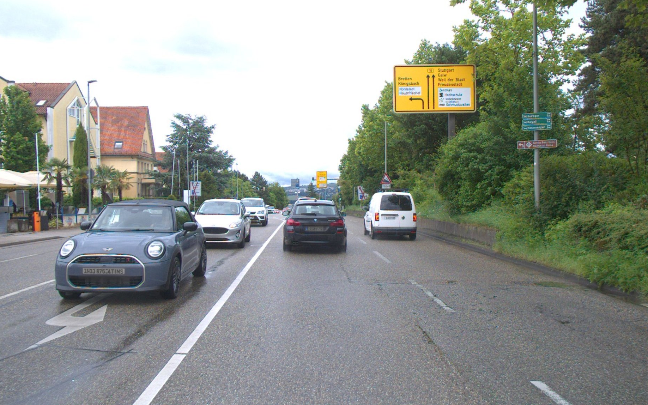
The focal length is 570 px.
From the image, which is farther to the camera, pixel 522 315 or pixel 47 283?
pixel 47 283

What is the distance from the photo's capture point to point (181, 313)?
729 cm

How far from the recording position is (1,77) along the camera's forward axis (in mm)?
57382

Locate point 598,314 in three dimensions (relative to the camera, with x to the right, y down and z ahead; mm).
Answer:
(3584, 1397, 7440)

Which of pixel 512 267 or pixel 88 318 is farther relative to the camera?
pixel 512 267

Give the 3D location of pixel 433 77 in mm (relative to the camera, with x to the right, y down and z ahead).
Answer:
(4781, -5209, 24817)

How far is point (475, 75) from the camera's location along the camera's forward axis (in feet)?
93.6

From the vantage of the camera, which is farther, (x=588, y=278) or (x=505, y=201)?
(x=505, y=201)

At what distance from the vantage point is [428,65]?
81.1 ft

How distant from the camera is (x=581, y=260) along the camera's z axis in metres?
11.5

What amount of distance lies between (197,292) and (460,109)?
1852cm

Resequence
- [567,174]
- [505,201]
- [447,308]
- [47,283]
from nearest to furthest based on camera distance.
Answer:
[447,308] → [47,283] → [567,174] → [505,201]

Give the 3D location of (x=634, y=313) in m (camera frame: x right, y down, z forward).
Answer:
(4.15, 1.41, 7.62)

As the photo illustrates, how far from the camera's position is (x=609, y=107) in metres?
14.6

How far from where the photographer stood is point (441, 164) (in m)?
23.4

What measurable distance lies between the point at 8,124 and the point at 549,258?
163ft

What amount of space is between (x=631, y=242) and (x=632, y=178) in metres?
4.17

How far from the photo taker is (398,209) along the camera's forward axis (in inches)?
837

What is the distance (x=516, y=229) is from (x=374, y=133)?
34.0 metres

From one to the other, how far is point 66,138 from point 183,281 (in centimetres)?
5811

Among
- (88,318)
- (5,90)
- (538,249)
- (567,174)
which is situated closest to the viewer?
(88,318)

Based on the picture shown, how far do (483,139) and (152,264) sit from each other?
49.3ft

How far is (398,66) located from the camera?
81.1 ft
